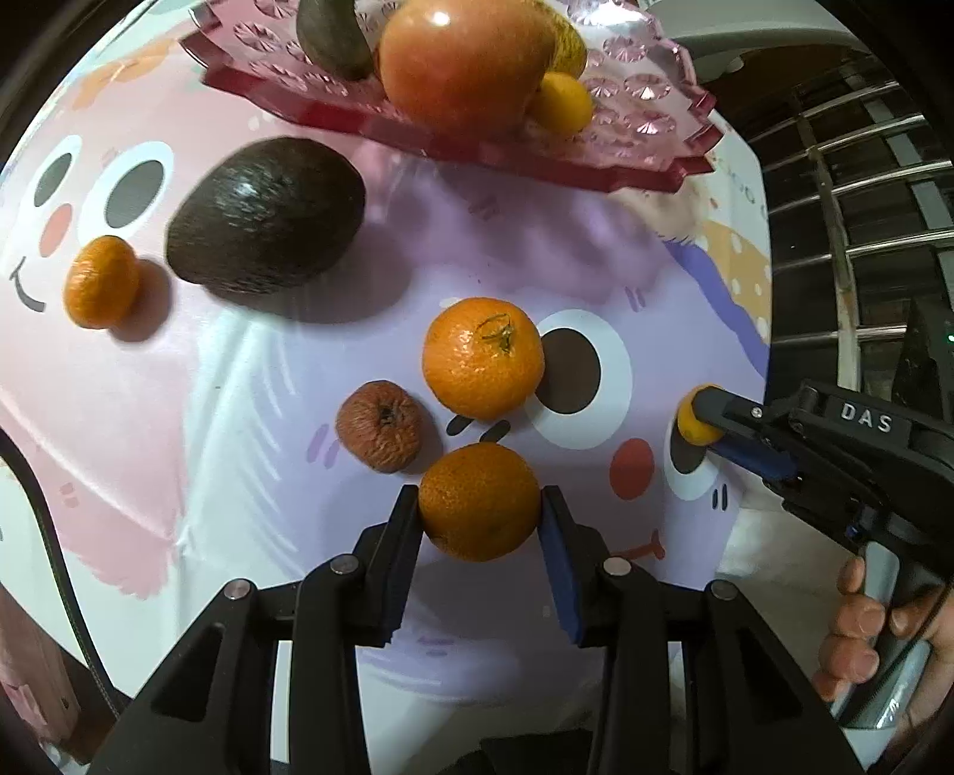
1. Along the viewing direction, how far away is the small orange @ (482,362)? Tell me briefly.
Depth: 12.0 centimeters.
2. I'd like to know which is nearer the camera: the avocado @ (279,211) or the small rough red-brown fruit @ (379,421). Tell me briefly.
The avocado, it seems.
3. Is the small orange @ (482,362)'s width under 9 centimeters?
yes
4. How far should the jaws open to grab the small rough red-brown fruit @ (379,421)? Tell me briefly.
Probably around 3.0 centimeters.
